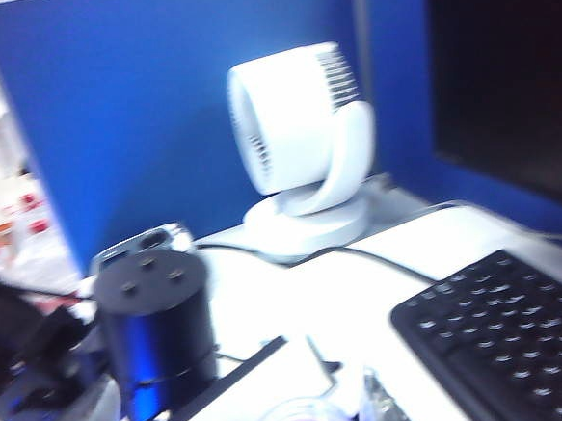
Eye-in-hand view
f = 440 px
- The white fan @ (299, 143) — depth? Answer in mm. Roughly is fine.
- 594 millimetres
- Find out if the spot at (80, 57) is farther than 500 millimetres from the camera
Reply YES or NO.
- YES
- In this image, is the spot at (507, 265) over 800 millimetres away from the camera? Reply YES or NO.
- NO
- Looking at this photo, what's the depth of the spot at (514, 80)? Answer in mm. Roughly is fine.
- 350 millimetres
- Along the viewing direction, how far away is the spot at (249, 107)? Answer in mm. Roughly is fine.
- 659 millimetres
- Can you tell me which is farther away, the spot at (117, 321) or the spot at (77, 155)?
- the spot at (77, 155)
